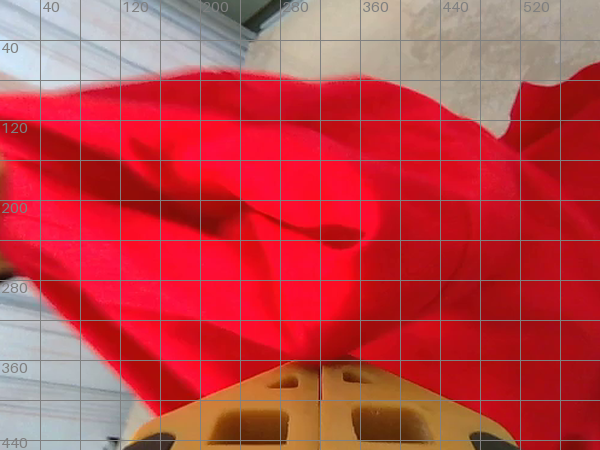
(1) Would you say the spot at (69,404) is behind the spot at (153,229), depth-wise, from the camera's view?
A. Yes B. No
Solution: A.
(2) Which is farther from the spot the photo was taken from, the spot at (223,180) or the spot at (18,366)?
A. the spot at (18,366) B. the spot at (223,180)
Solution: A.
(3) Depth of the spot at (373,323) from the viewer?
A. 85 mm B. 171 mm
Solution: A.
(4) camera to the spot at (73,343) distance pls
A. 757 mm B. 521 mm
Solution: A.
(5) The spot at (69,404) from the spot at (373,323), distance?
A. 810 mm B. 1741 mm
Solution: A.
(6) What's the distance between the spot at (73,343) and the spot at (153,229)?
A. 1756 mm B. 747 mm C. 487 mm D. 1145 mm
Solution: B.
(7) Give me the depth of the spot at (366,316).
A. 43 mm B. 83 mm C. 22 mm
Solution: B.
